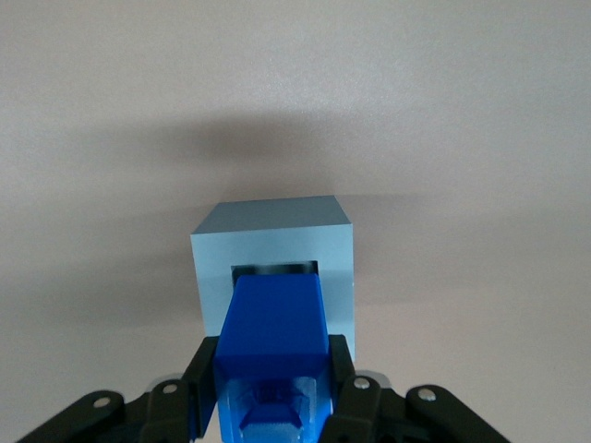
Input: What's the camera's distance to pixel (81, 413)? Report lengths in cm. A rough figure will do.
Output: Its depth is about 10 cm.
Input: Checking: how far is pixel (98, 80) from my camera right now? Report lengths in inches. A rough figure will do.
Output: It's 10 in away.
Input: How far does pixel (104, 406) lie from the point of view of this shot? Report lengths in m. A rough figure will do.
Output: It's roughly 0.10 m from the lens.
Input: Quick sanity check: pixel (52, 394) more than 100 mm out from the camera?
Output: yes
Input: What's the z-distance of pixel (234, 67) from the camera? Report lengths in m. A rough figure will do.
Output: Its depth is about 0.25 m.
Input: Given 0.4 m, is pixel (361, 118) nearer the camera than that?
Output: yes
